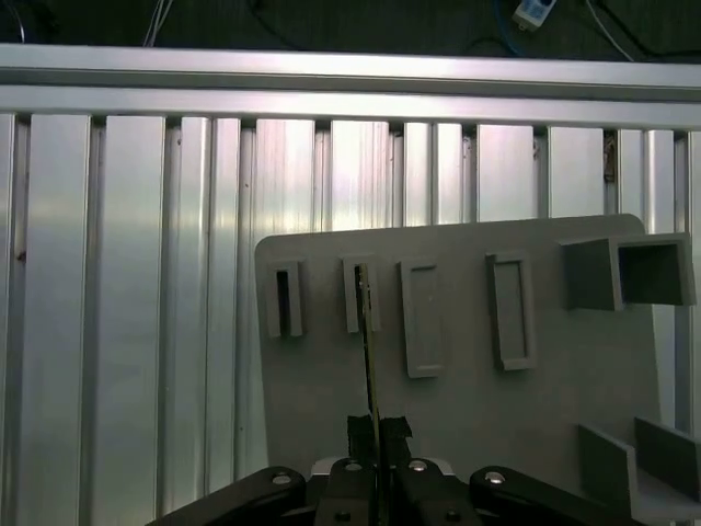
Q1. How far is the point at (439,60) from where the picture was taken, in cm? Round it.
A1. 24 cm.

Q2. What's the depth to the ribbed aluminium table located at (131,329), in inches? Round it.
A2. 9 in.

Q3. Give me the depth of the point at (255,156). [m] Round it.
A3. 0.23 m.

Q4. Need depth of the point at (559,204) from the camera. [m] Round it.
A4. 0.24 m.

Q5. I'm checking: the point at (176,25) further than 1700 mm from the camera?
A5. No.

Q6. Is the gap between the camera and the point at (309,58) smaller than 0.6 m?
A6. Yes.

